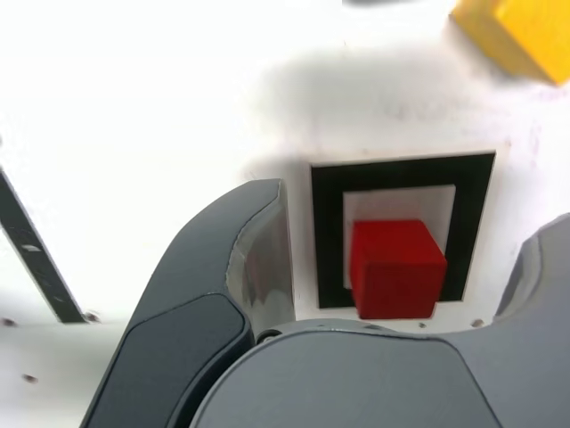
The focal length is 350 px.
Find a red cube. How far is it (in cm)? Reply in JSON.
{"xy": [396, 267], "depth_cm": 17.1}
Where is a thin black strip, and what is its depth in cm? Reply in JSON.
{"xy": [36, 258], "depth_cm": 22.3}
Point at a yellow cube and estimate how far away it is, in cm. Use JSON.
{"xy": [520, 32], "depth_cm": 11.8}
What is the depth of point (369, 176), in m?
0.189
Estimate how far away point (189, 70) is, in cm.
16.4
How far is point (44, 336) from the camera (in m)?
0.261
